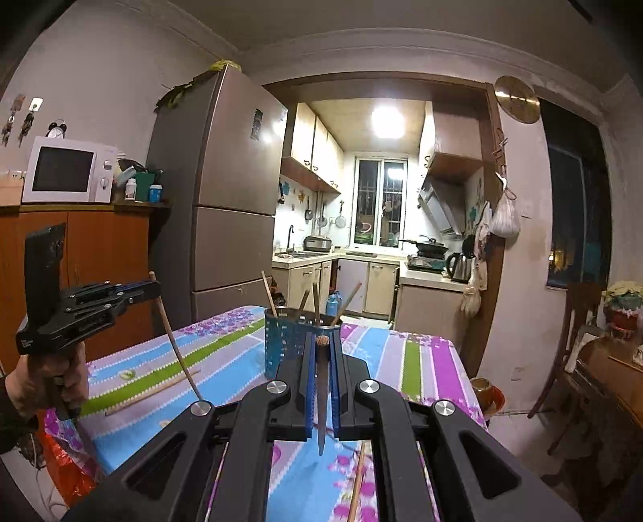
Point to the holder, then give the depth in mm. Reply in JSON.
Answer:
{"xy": [281, 345], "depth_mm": 437}

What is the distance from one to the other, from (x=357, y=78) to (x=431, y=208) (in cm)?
171.7

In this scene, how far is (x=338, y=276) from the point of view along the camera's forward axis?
3203mm

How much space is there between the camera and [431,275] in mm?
1745

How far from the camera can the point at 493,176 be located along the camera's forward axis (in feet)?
3.674

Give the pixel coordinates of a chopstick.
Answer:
(322, 402)

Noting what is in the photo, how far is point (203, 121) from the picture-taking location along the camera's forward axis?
83.8 cm

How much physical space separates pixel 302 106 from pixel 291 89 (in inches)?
21.91

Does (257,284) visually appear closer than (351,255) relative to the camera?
Yes

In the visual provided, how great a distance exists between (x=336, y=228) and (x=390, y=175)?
3.775ft

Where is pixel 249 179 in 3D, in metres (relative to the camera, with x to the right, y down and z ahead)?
(-0.343, -0.457, 1.112)

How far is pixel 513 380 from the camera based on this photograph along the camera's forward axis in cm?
111.7

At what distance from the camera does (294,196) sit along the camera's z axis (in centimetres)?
294.9

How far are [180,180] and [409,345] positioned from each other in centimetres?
110.4

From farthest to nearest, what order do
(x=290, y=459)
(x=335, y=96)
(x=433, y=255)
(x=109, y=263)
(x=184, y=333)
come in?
(x=433, y=255) > (x=335, y=96) > (x=109, y=263) > (x=184, y=333) > (x=290, y=459)

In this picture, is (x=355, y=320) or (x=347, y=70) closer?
(x=347, y=70)

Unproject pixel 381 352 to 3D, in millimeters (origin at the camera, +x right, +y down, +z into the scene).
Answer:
(162, 207, 616)

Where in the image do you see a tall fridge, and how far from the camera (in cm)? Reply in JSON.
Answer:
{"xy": [229, 201], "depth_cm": 102.0}

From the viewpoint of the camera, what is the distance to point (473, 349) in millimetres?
1304

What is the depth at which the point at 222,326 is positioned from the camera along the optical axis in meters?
0.713
